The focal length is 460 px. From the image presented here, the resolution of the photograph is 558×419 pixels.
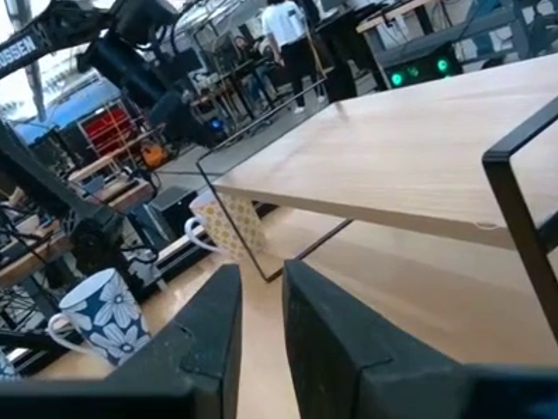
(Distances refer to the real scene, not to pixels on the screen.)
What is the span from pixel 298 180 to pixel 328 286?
0.295 meters

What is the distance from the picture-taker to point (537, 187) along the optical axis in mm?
200

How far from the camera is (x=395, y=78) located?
12.062ft

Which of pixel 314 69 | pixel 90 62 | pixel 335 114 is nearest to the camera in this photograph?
pixel 335 114

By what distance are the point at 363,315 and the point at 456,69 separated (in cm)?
371.7

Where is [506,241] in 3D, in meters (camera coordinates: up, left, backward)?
(-0.013, -0.089, -0.194)

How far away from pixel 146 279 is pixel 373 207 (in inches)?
21.57

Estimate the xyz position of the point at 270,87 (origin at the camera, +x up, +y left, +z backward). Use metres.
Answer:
(1.364, 0.112, -5.118)

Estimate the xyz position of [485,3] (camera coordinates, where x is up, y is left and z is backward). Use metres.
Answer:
(1.414, -1.399, -3.311)

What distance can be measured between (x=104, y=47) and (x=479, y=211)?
54.4 centimetres

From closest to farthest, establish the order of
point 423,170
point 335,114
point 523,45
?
point 423,170, point 335,114, point 523,45

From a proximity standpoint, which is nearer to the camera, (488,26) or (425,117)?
(425,117)

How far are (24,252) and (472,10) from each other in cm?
335.8

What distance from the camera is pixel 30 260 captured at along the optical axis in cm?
173.6

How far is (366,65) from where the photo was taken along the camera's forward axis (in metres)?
4.049

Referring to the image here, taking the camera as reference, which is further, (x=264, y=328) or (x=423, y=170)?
(x=264, y=328)

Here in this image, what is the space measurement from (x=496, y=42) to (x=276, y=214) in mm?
3267

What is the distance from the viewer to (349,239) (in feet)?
1.927

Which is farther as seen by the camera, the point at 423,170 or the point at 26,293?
the point at 26,293

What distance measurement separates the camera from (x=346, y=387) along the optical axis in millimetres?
70

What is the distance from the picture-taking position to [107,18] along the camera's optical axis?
0.576m

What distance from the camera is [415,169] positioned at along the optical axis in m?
0.275

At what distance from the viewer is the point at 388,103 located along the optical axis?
452mm
